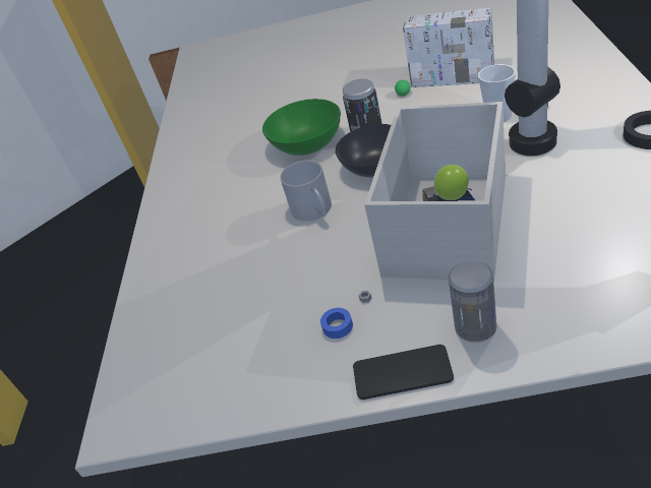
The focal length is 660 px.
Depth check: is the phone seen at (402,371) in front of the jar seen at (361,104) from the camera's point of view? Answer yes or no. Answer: yes
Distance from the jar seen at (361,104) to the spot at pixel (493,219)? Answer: 0.50 metres
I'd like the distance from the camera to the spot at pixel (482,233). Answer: 1.05 metres
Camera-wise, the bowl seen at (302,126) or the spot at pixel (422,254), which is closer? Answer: the spot at pixel (422,254)
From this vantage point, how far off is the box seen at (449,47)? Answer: 1.57 metres
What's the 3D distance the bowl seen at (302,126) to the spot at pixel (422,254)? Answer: 0.62 metres
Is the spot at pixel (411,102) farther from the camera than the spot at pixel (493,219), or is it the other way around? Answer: the spot at pixel (411,102)
